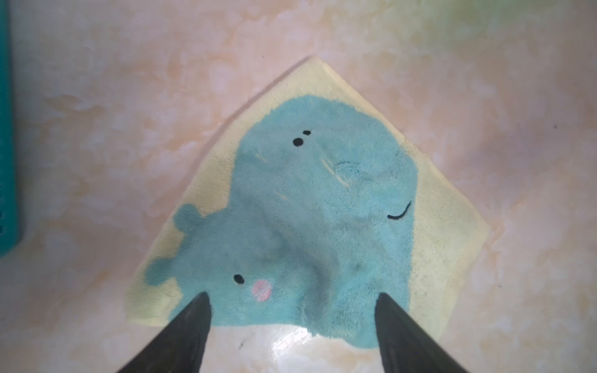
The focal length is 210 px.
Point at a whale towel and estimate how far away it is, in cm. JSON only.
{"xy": [322, 194], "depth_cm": 15.2}
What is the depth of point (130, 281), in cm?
17.6
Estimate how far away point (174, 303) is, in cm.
16.3
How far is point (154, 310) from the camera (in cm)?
16.2
